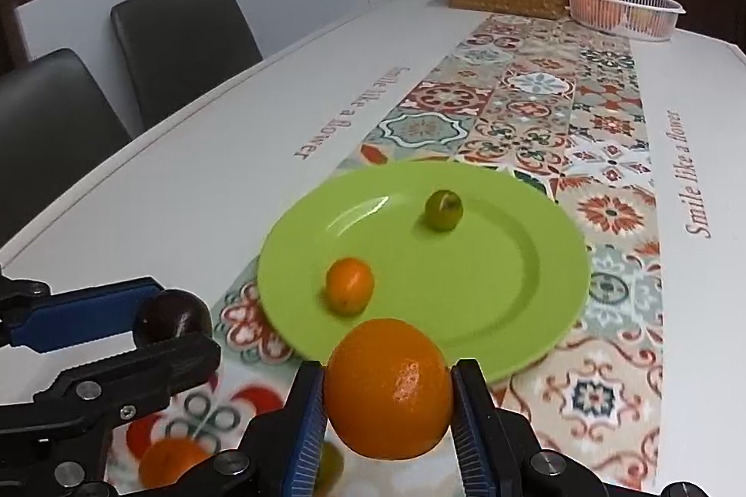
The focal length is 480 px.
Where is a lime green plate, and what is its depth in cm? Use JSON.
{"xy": [495, 287], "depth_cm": 30.0}
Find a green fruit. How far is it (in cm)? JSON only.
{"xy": [443, 211], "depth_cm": 33.6}
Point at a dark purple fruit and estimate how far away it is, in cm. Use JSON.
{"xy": [173, 312], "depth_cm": 14.1}
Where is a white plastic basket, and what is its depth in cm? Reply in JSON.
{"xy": [614, 9], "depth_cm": 78.8}
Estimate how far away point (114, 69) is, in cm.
91.9
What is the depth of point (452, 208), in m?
0.336
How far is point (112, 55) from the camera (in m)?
0.905
